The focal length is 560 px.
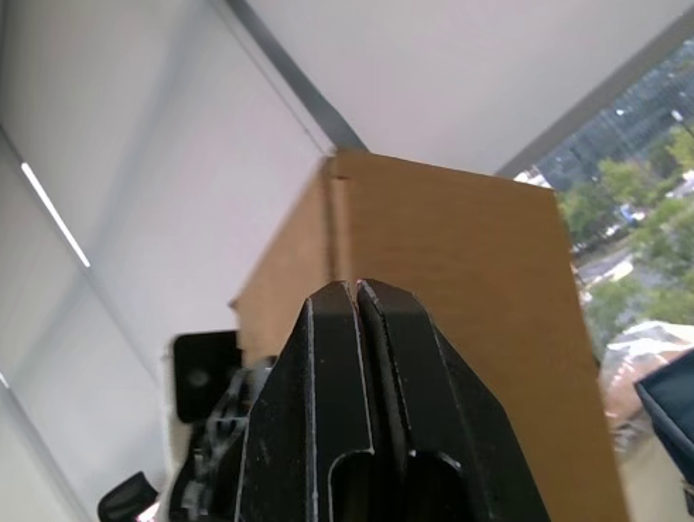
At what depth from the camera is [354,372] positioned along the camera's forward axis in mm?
68

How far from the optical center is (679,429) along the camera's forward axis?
0.43 metres

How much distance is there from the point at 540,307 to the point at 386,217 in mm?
46

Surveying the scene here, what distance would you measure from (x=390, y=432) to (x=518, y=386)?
2.75 inches

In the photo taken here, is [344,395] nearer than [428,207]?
Yes

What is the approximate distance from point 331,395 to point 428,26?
2.900 feet

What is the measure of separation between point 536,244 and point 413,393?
8.9cm

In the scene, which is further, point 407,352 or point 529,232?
point 529,232

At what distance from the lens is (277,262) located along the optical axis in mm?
156

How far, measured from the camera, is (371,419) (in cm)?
6.4

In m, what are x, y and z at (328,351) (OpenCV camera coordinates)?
(-0.002, 0.012, 0.071)

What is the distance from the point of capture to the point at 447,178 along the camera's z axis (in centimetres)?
13.3

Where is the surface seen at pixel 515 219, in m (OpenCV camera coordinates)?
(0.042, -0.010, 0.142)

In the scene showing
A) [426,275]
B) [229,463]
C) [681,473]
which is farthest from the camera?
[681,473]

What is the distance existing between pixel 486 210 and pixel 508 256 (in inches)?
0.49

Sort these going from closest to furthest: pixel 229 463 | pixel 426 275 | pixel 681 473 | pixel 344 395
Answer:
pixel 344 395, pixel 426 275, pixel 229 463, pixel 681 473

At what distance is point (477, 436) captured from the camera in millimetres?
64

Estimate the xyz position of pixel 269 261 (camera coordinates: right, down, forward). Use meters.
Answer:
(-0.024, 0.000, 0.171)

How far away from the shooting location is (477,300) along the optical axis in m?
0.13

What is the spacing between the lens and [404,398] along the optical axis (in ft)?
0.21

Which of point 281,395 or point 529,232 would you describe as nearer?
point 281,395

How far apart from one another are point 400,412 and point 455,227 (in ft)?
0.24

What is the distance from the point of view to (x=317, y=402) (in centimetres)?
6.4
